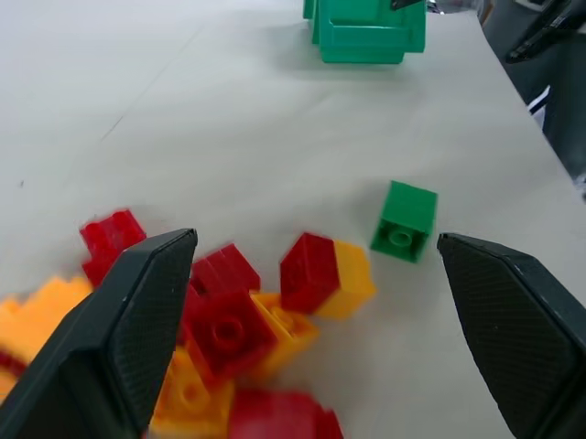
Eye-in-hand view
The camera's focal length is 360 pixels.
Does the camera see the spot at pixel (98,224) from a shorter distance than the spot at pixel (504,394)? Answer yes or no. No
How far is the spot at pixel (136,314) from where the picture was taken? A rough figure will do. 6 cm
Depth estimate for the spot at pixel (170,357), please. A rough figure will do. 8 cm
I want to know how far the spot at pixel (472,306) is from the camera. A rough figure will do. 9 cm
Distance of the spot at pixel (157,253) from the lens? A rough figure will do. 8 cm
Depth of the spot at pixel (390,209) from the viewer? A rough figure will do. 21 cm
